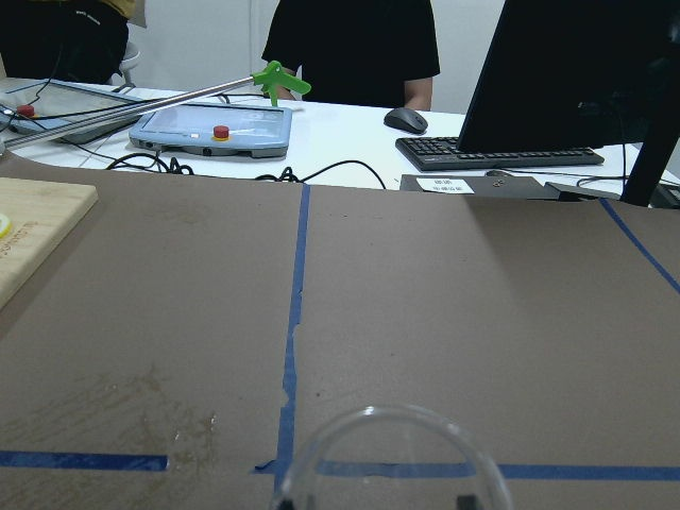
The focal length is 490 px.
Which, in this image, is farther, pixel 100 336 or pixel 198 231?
pixel 198 231

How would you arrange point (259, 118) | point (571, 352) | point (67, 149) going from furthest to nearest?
1. point (259, 118)
2. point (67, 149)
3. point (571, 352)

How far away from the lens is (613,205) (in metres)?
0.663

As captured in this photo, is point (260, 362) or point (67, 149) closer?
point (260, 362)

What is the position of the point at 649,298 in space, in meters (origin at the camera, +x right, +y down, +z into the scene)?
(0.313, 0.045, 0.497)

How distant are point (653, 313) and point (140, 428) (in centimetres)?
46.4

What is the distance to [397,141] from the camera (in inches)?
41.30

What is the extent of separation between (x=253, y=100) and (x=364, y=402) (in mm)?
917

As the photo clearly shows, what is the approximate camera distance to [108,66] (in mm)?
1452

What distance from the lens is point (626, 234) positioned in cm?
60.4

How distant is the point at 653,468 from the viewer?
0.330 metres

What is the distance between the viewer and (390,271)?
1.614 ft

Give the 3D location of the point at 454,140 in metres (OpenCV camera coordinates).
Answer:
(0.245, -0.244, 1.064)

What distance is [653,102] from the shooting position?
0.749m

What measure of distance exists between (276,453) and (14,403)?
0.178 meters

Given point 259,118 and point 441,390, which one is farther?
point 259,118

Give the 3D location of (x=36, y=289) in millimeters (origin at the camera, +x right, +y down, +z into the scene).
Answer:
(-260, 31, 419)

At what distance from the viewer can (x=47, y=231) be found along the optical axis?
462mm

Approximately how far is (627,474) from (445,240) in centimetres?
28.8

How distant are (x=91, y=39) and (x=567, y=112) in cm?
128.8

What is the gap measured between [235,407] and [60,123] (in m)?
0.801

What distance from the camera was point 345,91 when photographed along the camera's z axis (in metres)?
1.466

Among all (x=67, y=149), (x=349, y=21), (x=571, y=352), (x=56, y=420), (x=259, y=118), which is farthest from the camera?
(x=349, y=21)
